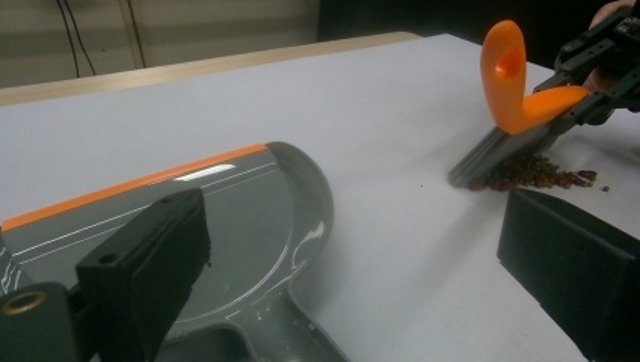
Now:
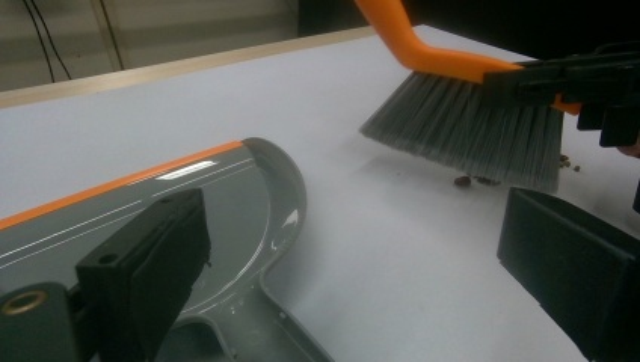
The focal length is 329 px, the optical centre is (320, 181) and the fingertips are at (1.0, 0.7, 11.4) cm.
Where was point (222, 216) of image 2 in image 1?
[243, 220]
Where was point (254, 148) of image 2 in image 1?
[278, 152]
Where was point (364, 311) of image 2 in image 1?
[389, 324]
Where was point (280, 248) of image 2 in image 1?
[306, 256]
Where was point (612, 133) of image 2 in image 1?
out of view
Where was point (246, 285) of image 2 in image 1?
[274, 292]
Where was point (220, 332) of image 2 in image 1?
[249, 340]
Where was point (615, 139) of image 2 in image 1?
out of view
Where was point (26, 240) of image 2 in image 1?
[40, 239]
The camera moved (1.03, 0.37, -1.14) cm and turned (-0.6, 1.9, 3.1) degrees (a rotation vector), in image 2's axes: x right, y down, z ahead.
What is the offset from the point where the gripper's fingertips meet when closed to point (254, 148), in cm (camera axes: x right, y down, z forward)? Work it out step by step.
Same point in image 1: (278, 152)
Lens distortion: small
With the camera's turn undone = (278, 152) rotated by (0.6, -1.9, -3.1) degrees = (265, 151)
Shift in x = 265 - 254 = 11 px
Pixels from centre = 265 - 320 = -55 px
Depth = (focal length * move right - pixels from centre * move ahead) / shift = (329 * 1.03 - (-55) * (-1.14)) / 11 = (338.87 - 62.7) / 11 = 276.17 / 11 = 25.1 cm
Right of the camera = (x - centre x) * depth / focal length = (254 - 320) * 25.1 / 329 = -5.0 cm
Down from the camera = (y - centre y) * depth / focal length = (148 - 181) * 25.1 / 329 = -2.5 cm
From the fingertips = (right, down, depth) - fingertips = (-5.0, -2.5, 25.1) - (1.0, 0.7, 11.4) = (-6.0, -3.2, 13.7) cm
Would the fingertips close on that exact spot? no
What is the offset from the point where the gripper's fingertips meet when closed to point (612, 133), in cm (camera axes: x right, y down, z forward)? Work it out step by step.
Same point in image 1: out of view, so can't triangulate
Depth ≈ 19.0 cm
Right of the camera = (x - centre x) * depth / focal length = (612 - 320) * 19.0 / 329 = 16.9 cm
Down from the camera = (y - centre y) * depth / focal length = (133 - 181) * 19.0 / 329 = -2.8 cm
From the fingertips = (right, down, depth) - fingertips = (16.9, -2.8, 19.0) - (1.0, 0.7, 11.4) = (15.9, -3.5, 7.6) cm
Would the fingertips close on that exact spot? no
